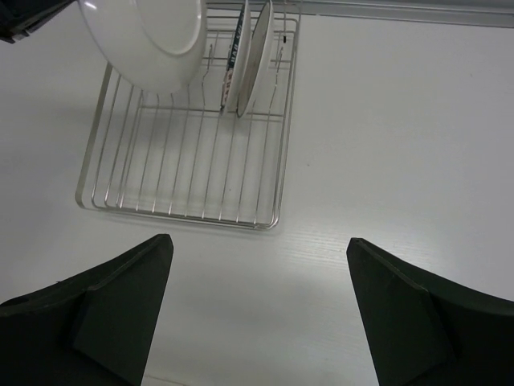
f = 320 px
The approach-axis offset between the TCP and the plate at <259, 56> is 34 centimetres.
